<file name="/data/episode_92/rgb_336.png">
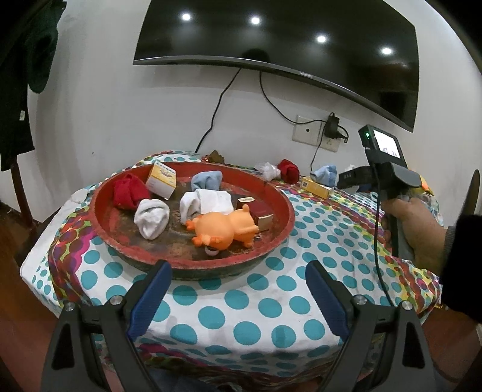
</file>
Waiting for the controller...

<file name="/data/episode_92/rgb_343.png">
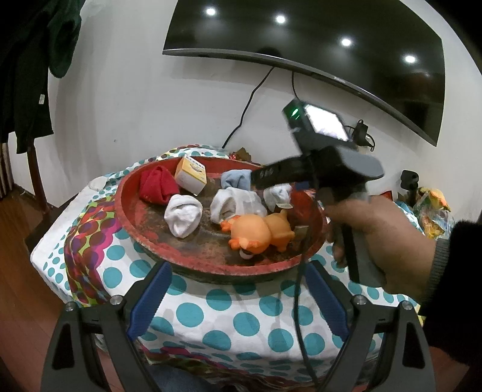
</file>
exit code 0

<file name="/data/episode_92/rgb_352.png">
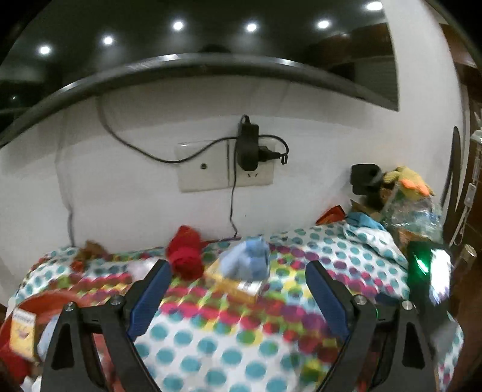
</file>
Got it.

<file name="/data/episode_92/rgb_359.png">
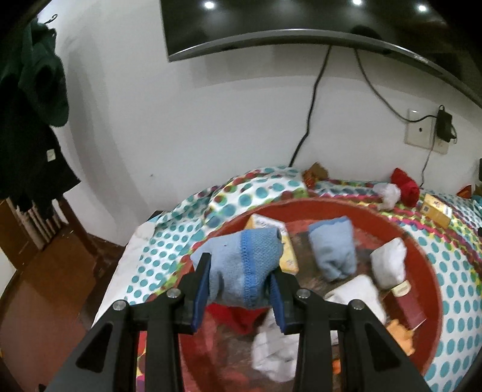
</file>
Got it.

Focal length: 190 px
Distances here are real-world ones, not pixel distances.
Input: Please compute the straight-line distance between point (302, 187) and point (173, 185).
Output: 0.412 m
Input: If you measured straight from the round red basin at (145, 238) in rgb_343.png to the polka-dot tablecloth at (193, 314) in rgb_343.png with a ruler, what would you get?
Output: 0.082 m
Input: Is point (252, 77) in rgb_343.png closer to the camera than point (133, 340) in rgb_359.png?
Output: Nope
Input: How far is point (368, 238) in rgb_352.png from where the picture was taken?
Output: 0.325 m
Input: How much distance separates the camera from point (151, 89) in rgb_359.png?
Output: 0.394 m
